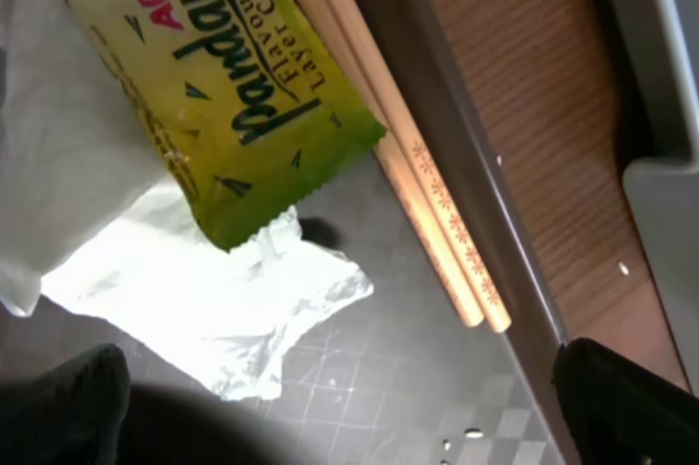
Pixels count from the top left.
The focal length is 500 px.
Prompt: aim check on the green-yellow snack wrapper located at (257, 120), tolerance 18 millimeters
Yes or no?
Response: no

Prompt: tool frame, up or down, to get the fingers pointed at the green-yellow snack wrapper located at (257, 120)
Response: up

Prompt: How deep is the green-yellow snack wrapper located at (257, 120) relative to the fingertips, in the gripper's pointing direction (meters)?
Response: approx. 0.045 meters

